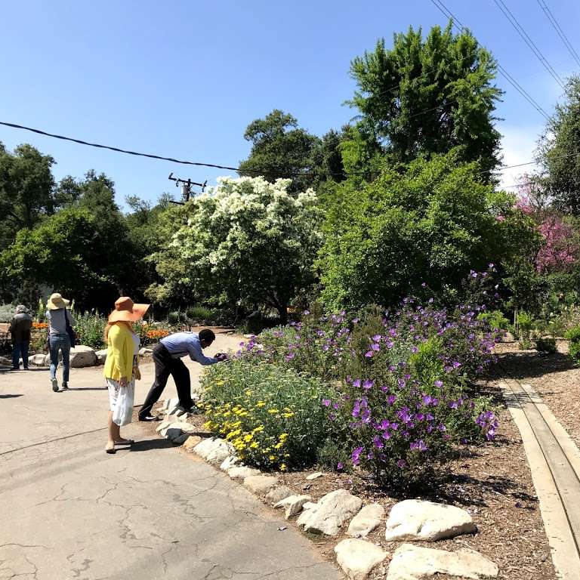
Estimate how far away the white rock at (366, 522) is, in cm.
376.7
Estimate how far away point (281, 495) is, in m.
4.375
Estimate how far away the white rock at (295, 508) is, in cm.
414.1
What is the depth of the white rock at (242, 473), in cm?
491.0
